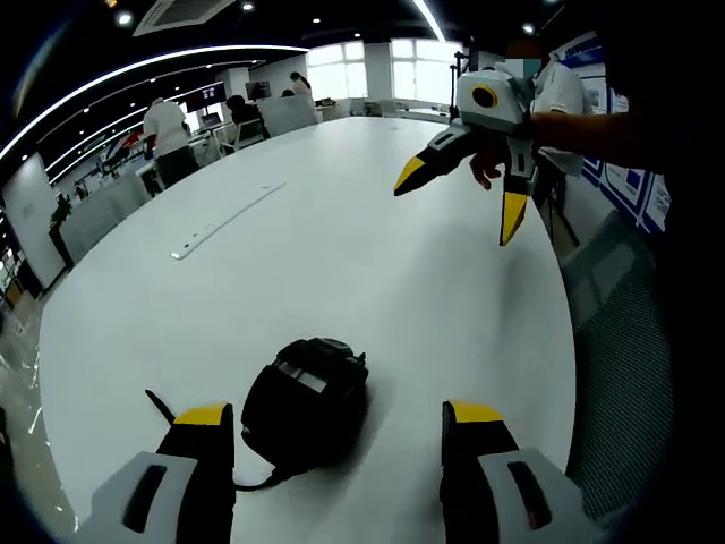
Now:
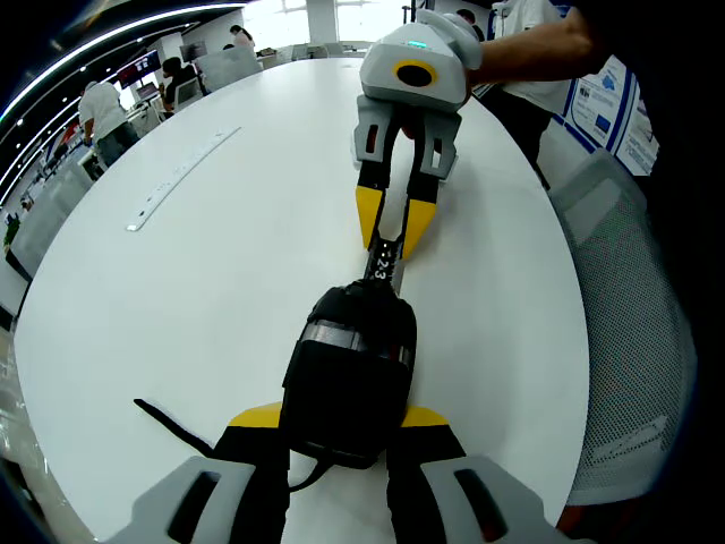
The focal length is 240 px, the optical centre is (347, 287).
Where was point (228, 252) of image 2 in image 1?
[252, 295]
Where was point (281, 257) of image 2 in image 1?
[292, 310]
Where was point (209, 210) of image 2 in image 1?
[245, 255]
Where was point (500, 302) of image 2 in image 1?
[479, 377]
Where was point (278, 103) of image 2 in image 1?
[326, 162]
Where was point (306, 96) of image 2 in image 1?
[353, 159]
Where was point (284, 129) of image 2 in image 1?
[325, 191]
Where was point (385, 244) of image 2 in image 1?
moved
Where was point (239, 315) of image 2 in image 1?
[248, 348]
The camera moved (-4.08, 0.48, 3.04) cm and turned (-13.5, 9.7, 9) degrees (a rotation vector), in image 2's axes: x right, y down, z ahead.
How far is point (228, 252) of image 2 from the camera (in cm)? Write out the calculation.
In image 1: (252, 295)
Lens distortion: too large to triangulate
Depth ≈ 20.9 cm
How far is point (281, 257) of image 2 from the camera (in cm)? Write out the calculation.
In image 1: (292, 310)
Lens distortion: small
With the camera's turn undone = (292, 310) rotated by (13.5, -9.7, -9) degrees = (247, 265)
Parallax in x = 247 - 281 = -34 px
Pixels from centre = 247 - 347 = -100 px
Depth = (focal length × move right - pixels from centre × move ahead) / parallax = (240 × (-4.08) - (-100) × 3.04) / (-34) = (-979.2 - (-304)) / (-34) = -675.2 / (-34) = 19.9 cm
